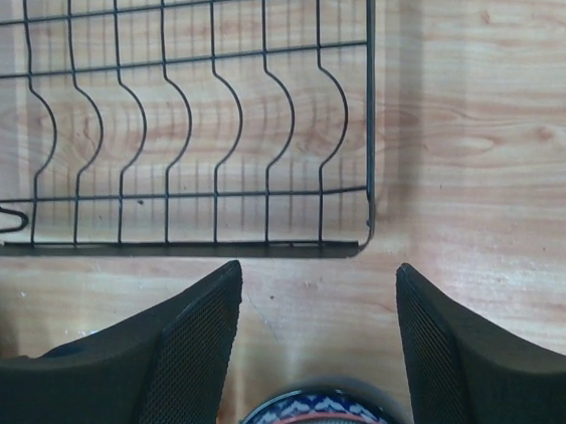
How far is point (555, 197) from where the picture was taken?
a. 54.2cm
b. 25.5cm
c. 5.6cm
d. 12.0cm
b
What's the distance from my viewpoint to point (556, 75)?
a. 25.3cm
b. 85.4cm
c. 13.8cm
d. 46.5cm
a
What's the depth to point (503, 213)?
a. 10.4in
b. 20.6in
a
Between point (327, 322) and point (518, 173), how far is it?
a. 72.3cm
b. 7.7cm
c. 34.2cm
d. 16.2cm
d
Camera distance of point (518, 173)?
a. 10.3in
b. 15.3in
a
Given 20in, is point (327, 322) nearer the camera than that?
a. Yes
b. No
a
